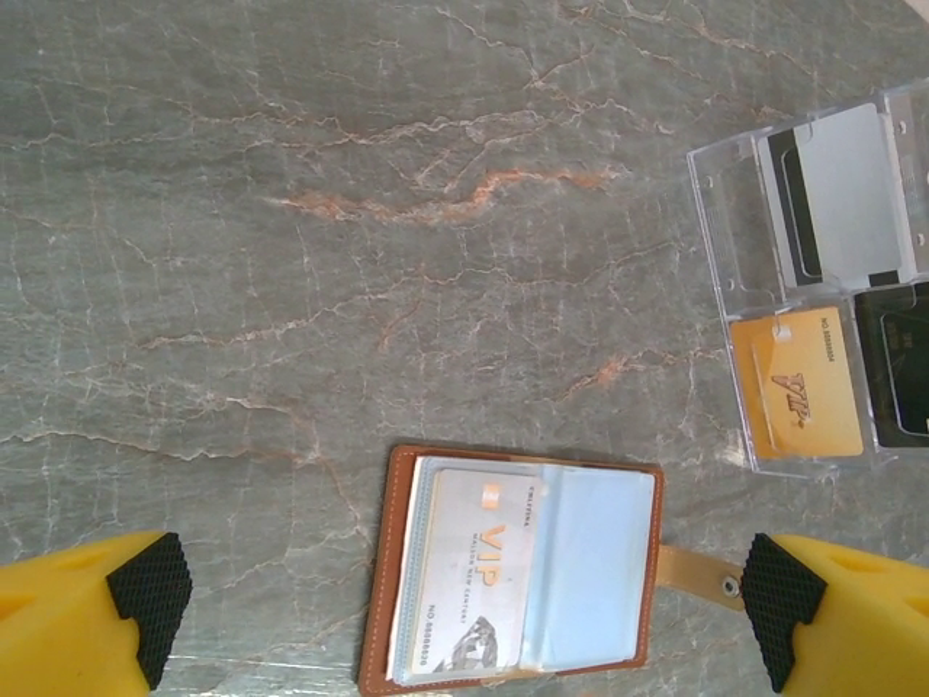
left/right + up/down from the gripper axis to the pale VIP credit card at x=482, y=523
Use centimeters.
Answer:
0.8 right / 10.7 down
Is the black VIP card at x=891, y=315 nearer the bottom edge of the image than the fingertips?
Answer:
no
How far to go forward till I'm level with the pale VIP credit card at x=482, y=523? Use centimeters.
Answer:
12.5
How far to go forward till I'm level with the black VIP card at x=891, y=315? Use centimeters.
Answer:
22.2
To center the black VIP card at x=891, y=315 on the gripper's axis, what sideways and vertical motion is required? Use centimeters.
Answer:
23.4 right / 4.6 down
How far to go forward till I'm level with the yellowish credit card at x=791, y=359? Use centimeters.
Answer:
22.3
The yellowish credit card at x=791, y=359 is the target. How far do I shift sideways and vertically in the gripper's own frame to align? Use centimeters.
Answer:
18.6 right / 7.4 down
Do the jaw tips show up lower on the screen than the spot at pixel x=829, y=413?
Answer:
yes
